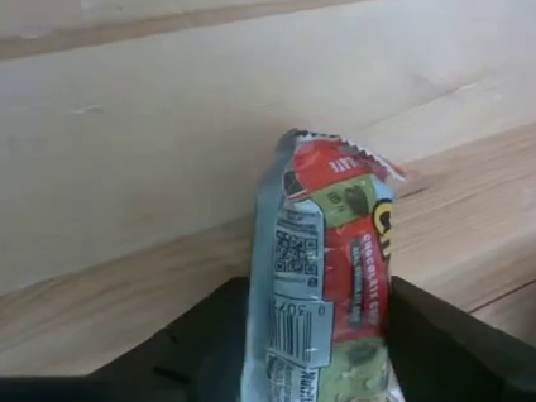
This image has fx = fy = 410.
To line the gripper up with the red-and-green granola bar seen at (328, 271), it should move 0.000 m to the right and 0.017 m up.
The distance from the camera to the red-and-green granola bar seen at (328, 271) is 0.084 m.
